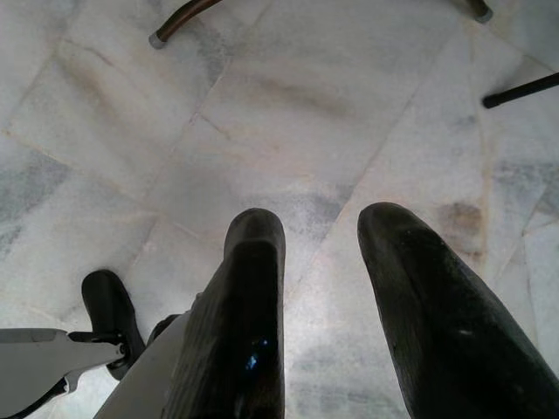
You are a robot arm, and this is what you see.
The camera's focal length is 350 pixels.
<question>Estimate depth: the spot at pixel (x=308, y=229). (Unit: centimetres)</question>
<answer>about 63.0 centimetres</answer>
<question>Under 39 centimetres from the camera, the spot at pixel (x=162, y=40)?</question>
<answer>no</answer>
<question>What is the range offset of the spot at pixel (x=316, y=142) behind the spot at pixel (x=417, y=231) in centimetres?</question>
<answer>about 56.7 centimetres</answer>
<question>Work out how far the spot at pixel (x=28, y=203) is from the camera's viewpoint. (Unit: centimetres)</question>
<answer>about 61.9 centimetres</answer>
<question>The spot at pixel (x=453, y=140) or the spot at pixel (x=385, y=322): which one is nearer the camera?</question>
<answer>the spot at pixel (x=385, y=322)</answer>
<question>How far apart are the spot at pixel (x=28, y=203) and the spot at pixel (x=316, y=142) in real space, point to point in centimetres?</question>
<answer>about 52.3 centimetres</answer>
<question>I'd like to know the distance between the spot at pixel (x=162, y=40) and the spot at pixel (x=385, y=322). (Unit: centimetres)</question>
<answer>about 67.1 centimetres</answer>
